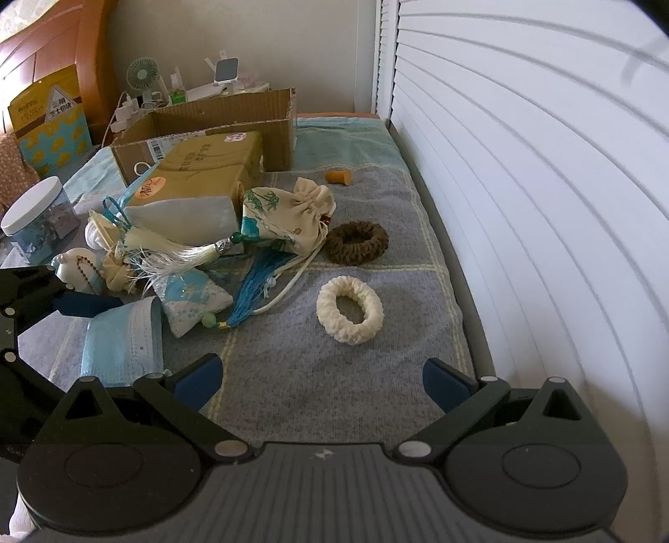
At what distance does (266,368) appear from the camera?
0.586 feet

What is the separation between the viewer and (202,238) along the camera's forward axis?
231 mm

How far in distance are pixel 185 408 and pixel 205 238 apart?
7.28 inches

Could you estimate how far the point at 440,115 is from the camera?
10.43 inches

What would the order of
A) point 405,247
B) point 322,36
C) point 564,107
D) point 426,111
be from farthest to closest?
point 322,36, point 426,111, point 405,247, point 564,107

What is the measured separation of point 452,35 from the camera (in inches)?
7.78

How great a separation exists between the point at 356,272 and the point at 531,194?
0.437 feet

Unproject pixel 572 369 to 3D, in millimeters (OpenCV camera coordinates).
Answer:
(115, 38, 107)

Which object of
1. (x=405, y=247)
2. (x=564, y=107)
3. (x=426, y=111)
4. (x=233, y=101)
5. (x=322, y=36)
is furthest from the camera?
(x=322, y=36)

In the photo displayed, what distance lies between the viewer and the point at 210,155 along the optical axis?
24.6 centimetres

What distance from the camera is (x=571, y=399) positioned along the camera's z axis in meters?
0.06

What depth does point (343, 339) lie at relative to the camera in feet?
0.59

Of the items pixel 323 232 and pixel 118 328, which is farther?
pixel 323 232

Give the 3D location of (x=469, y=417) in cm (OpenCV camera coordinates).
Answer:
(3.5, 3.1, 6.5)

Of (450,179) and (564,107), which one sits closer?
(564,107)

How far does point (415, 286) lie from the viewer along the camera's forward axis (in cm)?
21.9

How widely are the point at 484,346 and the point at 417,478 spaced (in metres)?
0.18

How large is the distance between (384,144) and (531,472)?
16.30 inches

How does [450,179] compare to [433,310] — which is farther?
[450,179]

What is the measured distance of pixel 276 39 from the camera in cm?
74.8

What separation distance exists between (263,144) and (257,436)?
0.918ft

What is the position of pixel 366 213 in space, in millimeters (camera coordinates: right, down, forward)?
(37, -65, 269)

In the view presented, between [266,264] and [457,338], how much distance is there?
14.6 cm
